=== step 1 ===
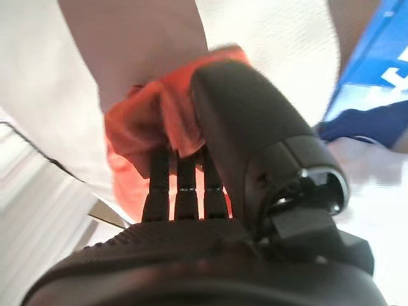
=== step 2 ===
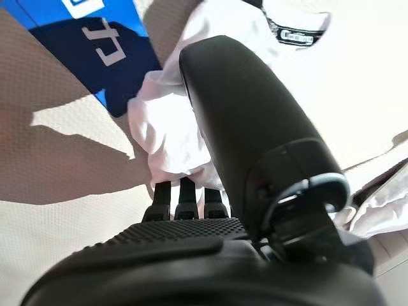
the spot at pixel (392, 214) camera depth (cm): 58.0
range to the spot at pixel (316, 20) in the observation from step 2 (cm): 15.1
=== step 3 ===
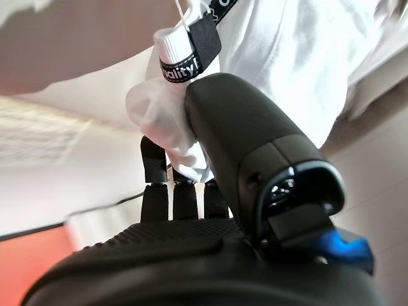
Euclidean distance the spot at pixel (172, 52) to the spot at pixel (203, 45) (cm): 1.5
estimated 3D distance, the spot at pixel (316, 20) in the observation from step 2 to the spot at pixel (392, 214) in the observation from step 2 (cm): 70.5
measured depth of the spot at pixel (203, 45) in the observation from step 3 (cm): 8.9
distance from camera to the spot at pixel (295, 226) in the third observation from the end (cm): 4.6
